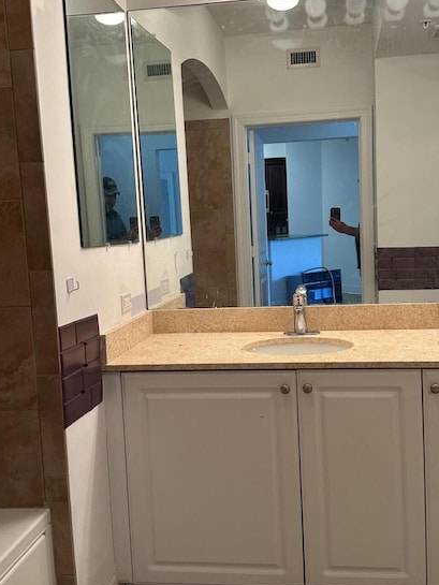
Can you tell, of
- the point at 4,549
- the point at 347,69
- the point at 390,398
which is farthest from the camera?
the point at 347,69

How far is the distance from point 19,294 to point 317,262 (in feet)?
3.98

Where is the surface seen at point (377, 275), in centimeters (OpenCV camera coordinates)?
(63, -7, 265)

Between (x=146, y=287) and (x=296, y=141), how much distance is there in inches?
33.2

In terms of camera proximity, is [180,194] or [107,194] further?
[180,194]

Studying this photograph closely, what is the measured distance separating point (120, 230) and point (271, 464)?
98cm

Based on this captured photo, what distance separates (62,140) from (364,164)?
1.19 metres

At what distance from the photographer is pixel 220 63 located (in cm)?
267

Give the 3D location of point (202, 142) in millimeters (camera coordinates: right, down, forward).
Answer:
(-69, -612, 2745)

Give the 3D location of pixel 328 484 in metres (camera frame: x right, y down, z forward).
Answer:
(0.36, 0.62, 2.18)

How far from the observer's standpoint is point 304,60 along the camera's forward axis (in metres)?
2.60

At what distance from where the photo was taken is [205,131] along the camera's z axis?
108 inches

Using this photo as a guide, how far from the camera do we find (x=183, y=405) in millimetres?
2238

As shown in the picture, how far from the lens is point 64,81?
2.04 meters

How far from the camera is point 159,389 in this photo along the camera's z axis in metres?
2.25

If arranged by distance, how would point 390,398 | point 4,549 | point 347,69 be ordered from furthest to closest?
point 347,69 → point 390,398 → point 4,549

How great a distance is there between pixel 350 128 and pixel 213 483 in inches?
56.1

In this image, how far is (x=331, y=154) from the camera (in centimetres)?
261

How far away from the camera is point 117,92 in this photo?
2.52m

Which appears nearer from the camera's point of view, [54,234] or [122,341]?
[54,234]

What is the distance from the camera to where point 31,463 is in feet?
6.54

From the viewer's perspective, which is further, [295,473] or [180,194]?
[180,194]

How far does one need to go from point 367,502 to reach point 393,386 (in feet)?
1.28
